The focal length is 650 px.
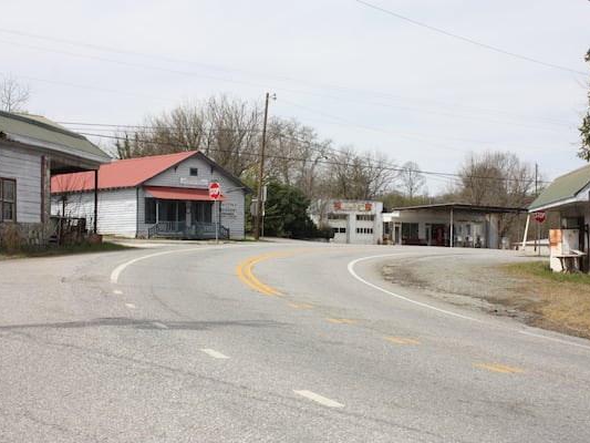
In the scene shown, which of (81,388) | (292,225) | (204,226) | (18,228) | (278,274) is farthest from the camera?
(292,225)

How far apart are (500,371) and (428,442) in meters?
2.91

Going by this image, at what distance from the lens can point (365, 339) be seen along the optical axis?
344 inches

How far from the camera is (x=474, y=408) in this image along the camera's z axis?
220 inches

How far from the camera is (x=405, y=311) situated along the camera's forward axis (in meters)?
12.2

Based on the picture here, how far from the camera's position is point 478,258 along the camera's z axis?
31.5 metres

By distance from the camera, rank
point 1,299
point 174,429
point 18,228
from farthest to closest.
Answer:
point 18,228 → point 1,299 → point 174,429

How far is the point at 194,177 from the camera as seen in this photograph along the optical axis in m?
45.7

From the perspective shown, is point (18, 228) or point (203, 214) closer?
point (18, 228)

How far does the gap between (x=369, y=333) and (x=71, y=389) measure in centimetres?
464

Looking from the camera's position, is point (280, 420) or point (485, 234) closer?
point (280, 420)

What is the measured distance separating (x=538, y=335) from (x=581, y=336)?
94 cm

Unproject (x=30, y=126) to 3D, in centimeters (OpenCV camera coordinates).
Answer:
(-1028, -368, 2530)

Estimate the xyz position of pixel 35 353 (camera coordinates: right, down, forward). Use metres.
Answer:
(-2.78, 1.42, 6.99)

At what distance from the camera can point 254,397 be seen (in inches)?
220

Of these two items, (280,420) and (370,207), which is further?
(370,207)

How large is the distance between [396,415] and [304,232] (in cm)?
5789

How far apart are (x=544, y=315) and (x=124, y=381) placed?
9865 mm

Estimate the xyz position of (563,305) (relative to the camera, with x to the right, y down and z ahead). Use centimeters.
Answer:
(601, 187, 1430)

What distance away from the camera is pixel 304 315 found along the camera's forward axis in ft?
35.3

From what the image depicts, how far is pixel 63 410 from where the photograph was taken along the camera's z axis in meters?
5.11

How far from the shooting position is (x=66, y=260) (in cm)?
1936

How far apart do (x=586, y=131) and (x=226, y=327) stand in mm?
8455
